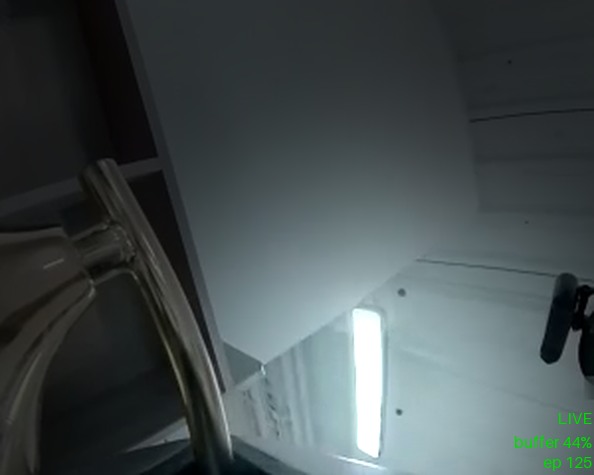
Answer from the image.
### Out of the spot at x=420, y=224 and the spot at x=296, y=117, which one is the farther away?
The spot at x=420, y=224.

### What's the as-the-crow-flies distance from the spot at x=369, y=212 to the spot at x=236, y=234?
16.6 inches.

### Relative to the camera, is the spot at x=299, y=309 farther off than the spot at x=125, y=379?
Yes.

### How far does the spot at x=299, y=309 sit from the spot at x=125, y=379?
14.9 inches.

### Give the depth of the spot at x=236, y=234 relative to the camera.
19.8 inches.

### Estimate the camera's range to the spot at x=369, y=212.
31.8 inches.

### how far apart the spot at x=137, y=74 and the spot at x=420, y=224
38.9 inches.

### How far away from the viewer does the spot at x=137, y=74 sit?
9.6 inches.

